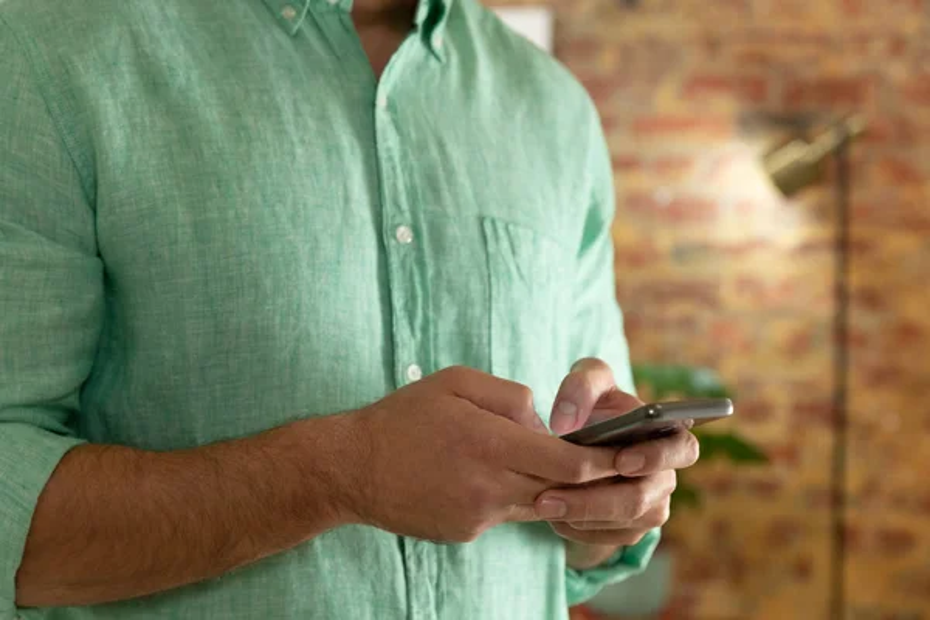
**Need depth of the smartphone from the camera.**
about 979 mm

